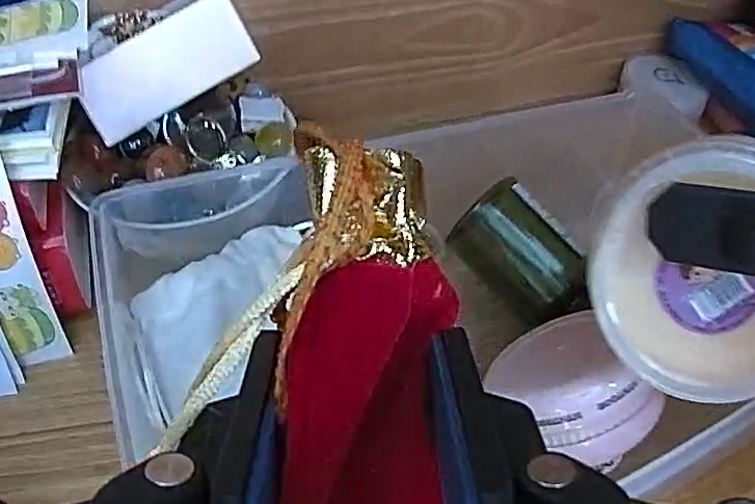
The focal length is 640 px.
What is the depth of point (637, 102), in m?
0.289
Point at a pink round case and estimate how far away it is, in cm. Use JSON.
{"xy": [573, 401], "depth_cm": 18.0}
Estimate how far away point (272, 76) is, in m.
0.336
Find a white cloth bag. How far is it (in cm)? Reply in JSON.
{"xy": [210, 297], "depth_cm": 20.1}
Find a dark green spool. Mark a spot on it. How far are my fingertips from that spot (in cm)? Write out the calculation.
Where the fingertips would meet: pixel (362, 357), depth ≈ 13.1 cm
Dark green spool: pixel (516, 245), depth ≈ 24.8 cm
Ahead = object depth − fingertip depth = 24.8 − 13.1 = 11.7 cm
Right of the fingertips ≈ 6.1 cm
Down from the fingertips ≈ -1.3 cm
Distance = √(ahead² + right² + down²) = √(11.7² + 6.1² + (-1.3)²) = 13.3 cm
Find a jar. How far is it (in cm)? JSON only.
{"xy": [708, 287], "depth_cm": 14.4}
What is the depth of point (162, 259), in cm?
23.9
